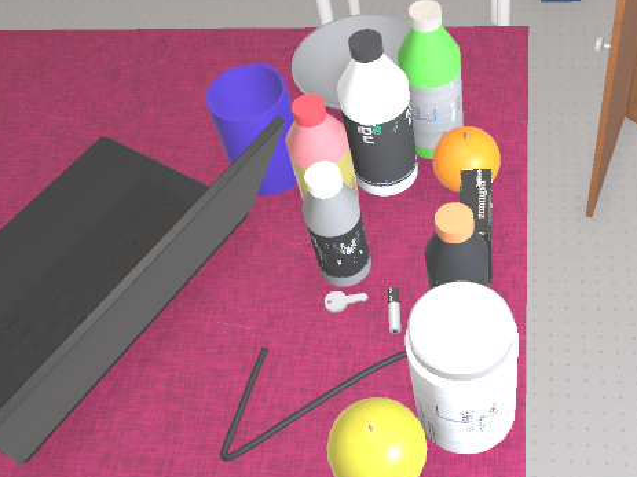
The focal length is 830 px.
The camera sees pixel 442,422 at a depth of sixty-three centimetres.
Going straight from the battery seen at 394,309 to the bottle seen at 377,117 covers eighteen centimetres.
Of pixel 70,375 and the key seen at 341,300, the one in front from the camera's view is pixel 70,375.
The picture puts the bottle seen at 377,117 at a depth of seventy-five centimetres.
